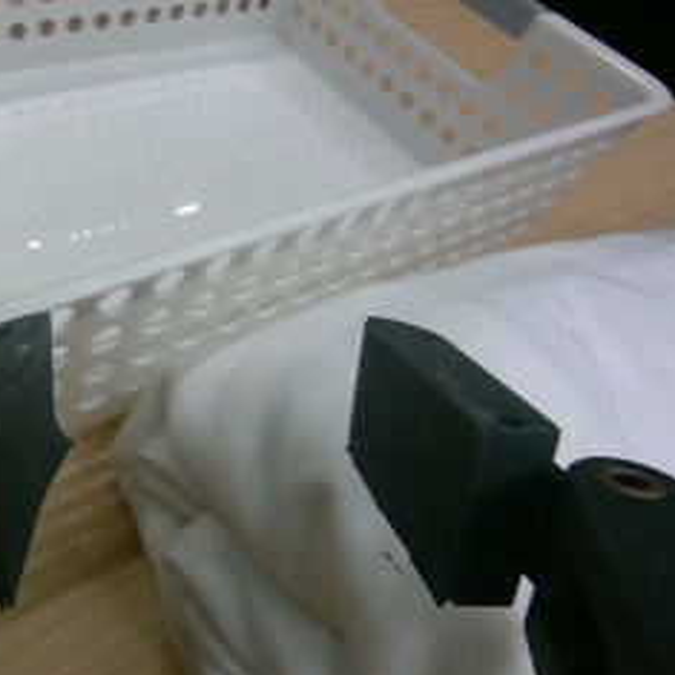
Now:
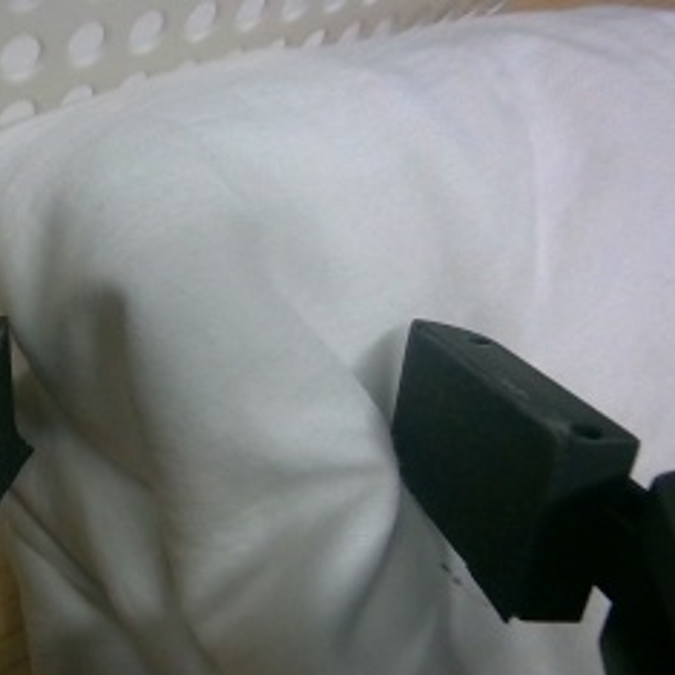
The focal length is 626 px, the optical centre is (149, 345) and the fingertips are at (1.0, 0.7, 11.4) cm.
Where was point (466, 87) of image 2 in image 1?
[540, 317]
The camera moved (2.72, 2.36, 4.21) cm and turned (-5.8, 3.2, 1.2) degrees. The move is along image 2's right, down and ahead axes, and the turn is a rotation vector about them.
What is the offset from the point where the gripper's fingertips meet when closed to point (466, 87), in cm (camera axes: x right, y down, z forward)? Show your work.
Same point in image 1: (540, 317)
Lens distortion: small
Corrected for the turn = (540, 317) rotated by (5.8, -3.2, -1.2) degrees = (495, 247)
Disparity in y = 247 - 87 = 160 px
Pixels from centre = 247 - 345 = -98 px
Depth = (focal length · move down - pixels from centre · move ahead) / disparity = (626 · 2.36 - (-98) · 4.21) / 160 = (1477.36 - (-412.58)) / 160 = 1889.94 / 160 = 11.8 cm
Right of the camera = (x - centre x) · depth / focal length = (466 - 149) · 11.8 / 626 = 6.0 cm
Down from the camera = (y - centre y) · depth / focal length = (87 - 345) · 11.8 / 626 = -4.9 cm
Offset = (right, down, depth) - fingertips = (6.0, -4.9, 11.8) - (1.0, 0.7, 11.4) = (5.0, -5.6, 0.4) cm
If I closed now, would that point be between the fingertips? no
